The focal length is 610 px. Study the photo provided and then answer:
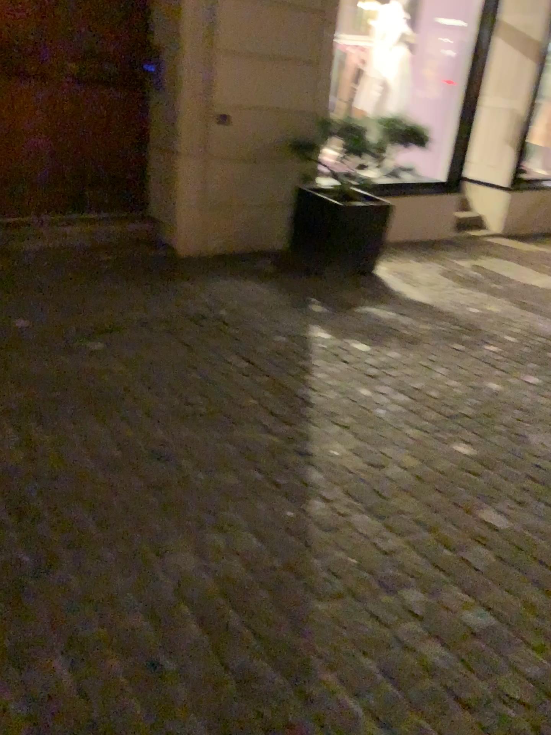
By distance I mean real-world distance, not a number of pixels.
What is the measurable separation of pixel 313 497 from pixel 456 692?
0.83 m

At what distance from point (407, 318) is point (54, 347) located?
2.37 metres

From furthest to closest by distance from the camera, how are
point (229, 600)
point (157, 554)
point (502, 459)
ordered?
point (502, 459)
point (157, 554)
point (229, 600)

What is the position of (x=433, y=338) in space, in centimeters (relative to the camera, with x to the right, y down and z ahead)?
(103, -13, 396)

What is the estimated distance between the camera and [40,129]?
4.64 meters

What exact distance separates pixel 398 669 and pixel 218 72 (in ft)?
14.3

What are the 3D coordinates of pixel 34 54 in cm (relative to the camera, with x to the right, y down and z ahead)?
(-174, -221, 444)

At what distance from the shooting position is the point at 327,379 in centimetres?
318

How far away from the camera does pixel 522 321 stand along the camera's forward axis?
15.0 ft

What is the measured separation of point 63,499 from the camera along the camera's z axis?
80.7 inches

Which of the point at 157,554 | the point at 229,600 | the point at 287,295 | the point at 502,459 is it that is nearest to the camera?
the point at 229,600

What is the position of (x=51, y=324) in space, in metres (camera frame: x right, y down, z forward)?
(-1.29, -0.20, 3.54)

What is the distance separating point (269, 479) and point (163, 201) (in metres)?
3.34

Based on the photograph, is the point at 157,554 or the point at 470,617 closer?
the point at 470,617

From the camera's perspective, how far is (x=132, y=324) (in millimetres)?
3652

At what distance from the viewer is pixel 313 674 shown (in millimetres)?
1476

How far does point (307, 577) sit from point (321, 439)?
0.85m

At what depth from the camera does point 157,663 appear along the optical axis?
1.48 meters

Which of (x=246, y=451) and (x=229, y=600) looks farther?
(x=246, y=451)

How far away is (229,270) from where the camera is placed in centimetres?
499

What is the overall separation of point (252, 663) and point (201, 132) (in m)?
4.15

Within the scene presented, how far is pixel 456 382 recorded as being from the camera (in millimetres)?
3307

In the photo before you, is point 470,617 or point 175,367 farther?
point 175,367
